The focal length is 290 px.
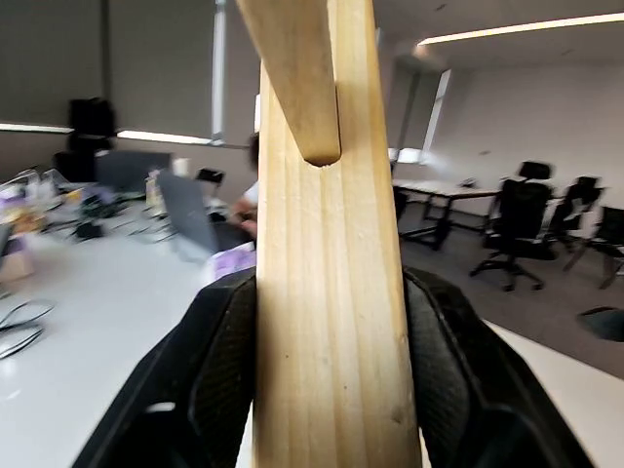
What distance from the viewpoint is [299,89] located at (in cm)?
7.0

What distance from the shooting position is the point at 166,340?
0.197 feet

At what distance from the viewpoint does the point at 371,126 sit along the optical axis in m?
0.093

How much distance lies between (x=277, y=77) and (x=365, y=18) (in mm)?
65

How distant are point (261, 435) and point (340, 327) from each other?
32mm

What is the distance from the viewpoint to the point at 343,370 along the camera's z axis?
0.245ft

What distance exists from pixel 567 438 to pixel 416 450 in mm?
33

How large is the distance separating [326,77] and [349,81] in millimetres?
34

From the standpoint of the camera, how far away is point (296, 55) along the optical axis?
6.3 centimetres

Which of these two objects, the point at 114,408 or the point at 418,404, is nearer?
the point at 114,408

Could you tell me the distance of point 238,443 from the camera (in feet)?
0.223

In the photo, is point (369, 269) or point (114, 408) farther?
point (369, 269)

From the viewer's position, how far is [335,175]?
90 mm

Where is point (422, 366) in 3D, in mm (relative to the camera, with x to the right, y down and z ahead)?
(24, 27, 70)

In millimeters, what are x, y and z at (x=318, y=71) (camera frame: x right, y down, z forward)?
(-1, -41, 67)

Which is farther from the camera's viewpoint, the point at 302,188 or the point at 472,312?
the point at 302,188

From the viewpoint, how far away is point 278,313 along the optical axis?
0.079m

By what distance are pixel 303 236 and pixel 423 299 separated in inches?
1.45

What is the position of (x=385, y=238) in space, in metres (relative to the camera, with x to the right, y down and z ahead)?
(0.018, -0.004, 0.083)

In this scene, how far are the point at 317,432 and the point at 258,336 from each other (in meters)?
0.027

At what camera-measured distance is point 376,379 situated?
0.073 meters
